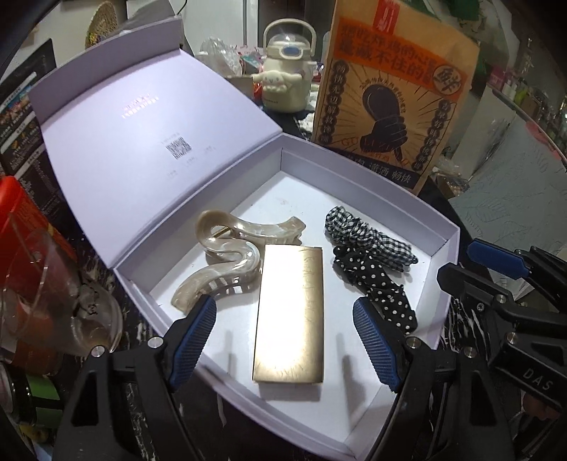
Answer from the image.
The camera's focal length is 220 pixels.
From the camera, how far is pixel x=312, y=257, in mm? 158 mm
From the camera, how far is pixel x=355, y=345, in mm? 159 mm
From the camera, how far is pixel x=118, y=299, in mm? 169 mm
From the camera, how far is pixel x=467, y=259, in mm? 212 mm
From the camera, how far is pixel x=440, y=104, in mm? 143 mm
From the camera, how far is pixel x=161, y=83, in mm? 172 mm
